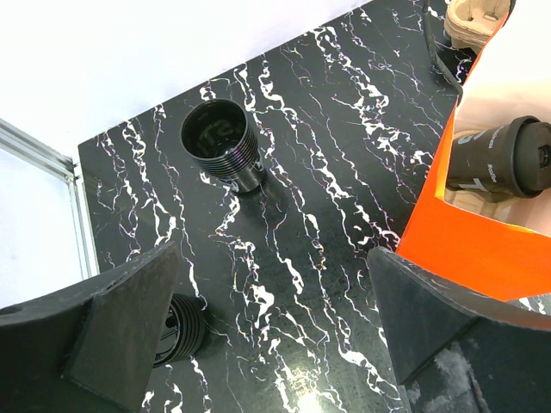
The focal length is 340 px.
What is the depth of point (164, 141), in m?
0.60
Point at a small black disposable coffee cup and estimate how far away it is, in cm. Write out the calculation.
Pixel: (219, 138)
Edges: (195, 109), (261, 181)
Apparent size = √((261 - 195)² + (181 - 109)²) = 98 px
Actual size ≈ 14.3 cm
Distance from the camera = focal length × actual size / apparent size = 340 × 14.3 / 98 = 49.6 cm
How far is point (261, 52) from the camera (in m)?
0.62
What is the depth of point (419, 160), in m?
0.49
